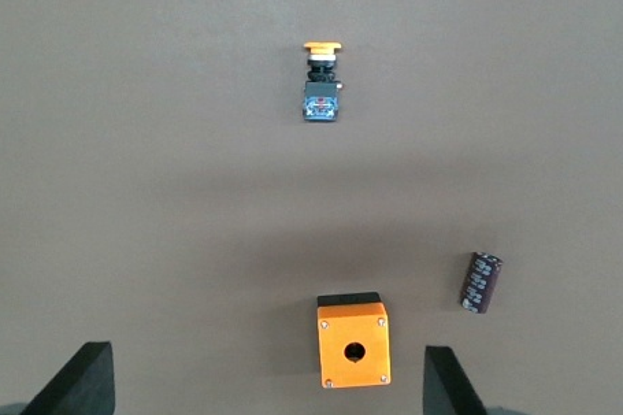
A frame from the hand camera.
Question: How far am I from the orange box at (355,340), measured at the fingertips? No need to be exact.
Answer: 16 in

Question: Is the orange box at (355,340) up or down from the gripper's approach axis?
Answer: down

